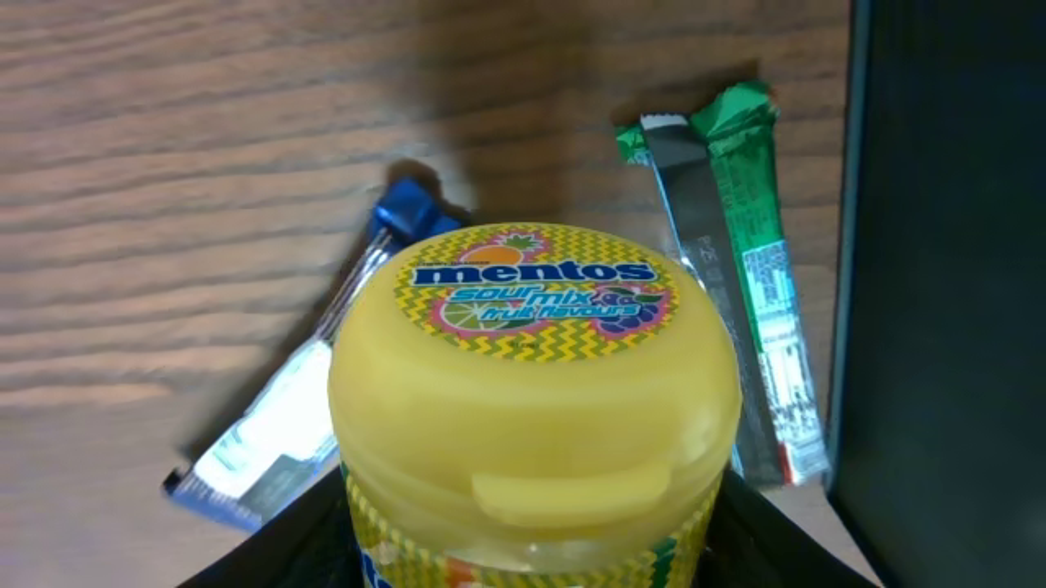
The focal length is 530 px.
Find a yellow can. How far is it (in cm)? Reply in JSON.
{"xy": [535, 392], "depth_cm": 5.9}
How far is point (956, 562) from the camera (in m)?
0.140
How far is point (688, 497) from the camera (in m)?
0.063
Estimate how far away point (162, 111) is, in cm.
14.1
